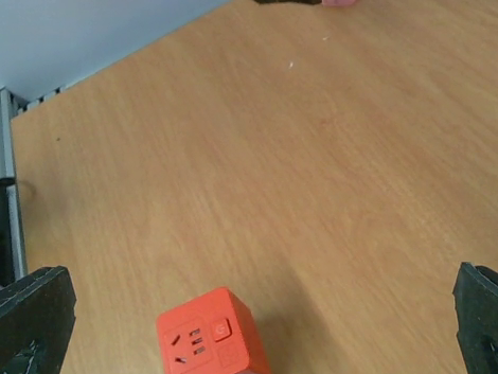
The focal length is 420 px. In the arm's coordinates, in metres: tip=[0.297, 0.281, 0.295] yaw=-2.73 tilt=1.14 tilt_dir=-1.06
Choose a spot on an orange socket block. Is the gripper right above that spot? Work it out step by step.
Orange socket block: pixel (214, 358)
Spot straight below the gripper: below the image
Offset right in the image ≈ -0.078 m
Offset up in the image ≈ 0.029 m
Image right, in the arm's axes = (cos(yaw), sin(yaw)) = (cos(-2.73), sin(-2.73)) = (-0.916, -0.400)
Image up, in the arm's axes = (-sin(yaw), cos(yaw)) = (0.400, -0.916)
Move = offset right * image right + offset up * image up = -0.078 * (-0.916, -0.400) + 0.029 * (0.400, -0.916) = (0.083, 0.005) m
New position = tip + move = (0.297, 0.281) + (0.083, 0.005) = (0.380, 0.286) m
Distance to move = sqrt(0.083^2 + 0.005^2) = 0.083 m
Lined up (within 0.02 m)? 0.083 >= 0.02, so no
